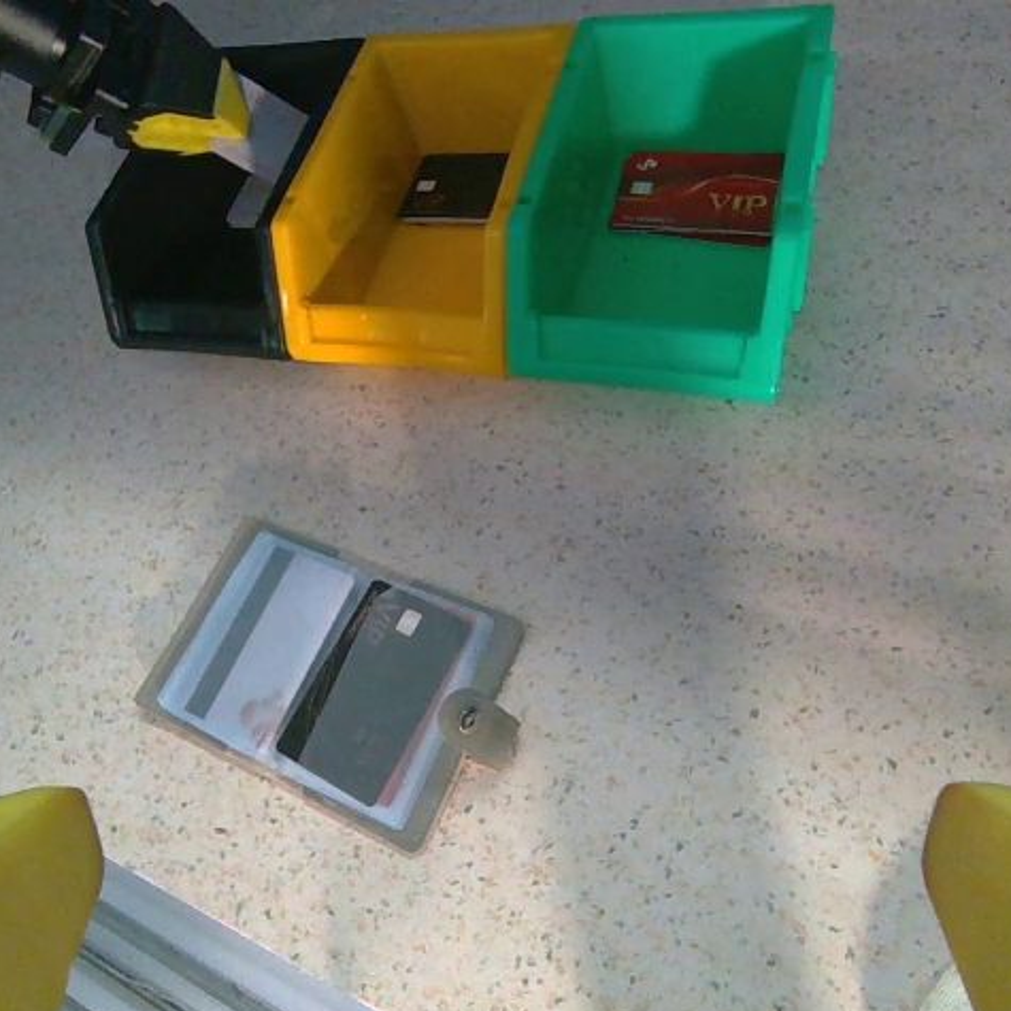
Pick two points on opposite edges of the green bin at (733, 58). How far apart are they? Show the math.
True size: about 12.4 cm
Opposite edges: (525, 175), (813, 206)
Apparent size = sqrt((813 - 525)^2 + (206 - 175)^2) = 290 px
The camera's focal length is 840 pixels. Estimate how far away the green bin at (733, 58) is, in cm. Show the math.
Depth = focal length * true size / apparent size = 840 * 12.4 / 290 = 35.9 cm
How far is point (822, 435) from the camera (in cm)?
36.4
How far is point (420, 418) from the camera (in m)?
0.425
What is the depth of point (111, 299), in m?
0.455
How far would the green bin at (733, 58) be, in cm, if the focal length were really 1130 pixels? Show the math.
Depth = focal length * true size / apparent size = 1130 * 12.4 / 290 = 48.3 cm
